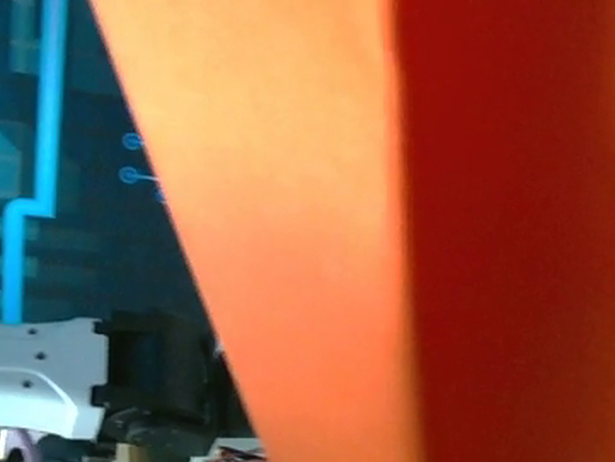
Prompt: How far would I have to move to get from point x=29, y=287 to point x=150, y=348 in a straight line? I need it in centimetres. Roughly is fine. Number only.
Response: 37

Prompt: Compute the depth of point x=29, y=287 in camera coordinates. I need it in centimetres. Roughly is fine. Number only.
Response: 74

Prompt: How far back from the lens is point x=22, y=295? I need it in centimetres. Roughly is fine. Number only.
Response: 74

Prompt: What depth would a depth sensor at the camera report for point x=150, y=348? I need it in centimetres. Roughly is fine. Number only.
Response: 43

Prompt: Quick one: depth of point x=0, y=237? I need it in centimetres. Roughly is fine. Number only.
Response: 71

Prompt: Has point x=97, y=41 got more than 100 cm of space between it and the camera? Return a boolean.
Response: false

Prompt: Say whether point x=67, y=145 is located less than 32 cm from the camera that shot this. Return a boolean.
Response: false

